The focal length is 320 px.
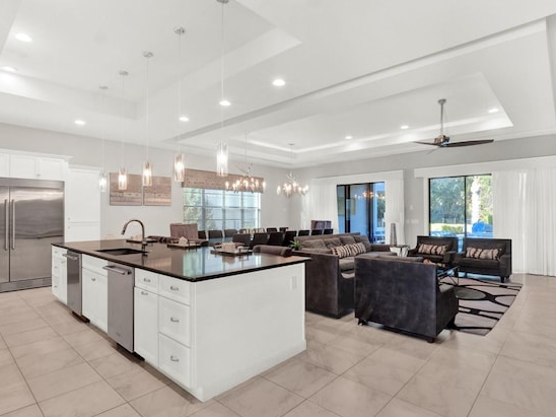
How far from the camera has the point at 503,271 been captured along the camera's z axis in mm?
6271

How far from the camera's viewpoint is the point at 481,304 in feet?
15.8

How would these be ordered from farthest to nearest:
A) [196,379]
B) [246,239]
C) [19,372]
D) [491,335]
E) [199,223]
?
[199,223], [246,239], [491,335], [19,372], [196,379]

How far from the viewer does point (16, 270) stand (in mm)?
5505

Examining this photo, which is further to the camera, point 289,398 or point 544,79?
point 544,79

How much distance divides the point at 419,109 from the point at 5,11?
6123 mm

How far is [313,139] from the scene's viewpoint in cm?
882

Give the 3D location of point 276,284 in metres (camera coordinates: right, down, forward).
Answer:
(-0.02, 0.69, 2.90)

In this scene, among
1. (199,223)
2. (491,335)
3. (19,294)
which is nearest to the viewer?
(491,335)

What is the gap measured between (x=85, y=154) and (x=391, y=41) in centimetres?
649

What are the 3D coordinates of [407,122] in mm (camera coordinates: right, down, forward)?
(2819, -1880, 7157)

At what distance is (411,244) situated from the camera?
904 centimetres

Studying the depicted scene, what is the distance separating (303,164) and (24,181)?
25.9 feet

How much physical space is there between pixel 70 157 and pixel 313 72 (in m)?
5.08

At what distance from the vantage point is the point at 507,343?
3424mm

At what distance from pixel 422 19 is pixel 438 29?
0.26 meters

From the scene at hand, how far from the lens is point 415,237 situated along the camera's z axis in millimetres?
8961

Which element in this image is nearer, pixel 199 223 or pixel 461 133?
pixel 461 133

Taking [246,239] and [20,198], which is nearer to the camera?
[20,198]

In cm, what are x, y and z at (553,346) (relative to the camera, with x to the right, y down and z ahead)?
(280, 140, 335)

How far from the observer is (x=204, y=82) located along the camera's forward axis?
4369 millimetres

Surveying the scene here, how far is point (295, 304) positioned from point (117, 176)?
5.90m

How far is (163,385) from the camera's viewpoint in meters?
2.53
